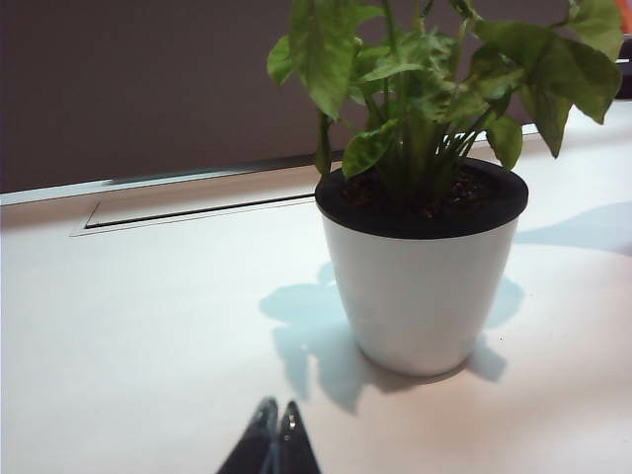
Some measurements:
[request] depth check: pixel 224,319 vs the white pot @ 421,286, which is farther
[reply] Farther: pixel 224,319
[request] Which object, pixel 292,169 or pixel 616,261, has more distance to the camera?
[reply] Farther: pixel 292,169
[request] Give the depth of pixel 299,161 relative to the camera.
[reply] Roughly 0.730 metres.
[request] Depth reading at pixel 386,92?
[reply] Maybe 0.255 metres.
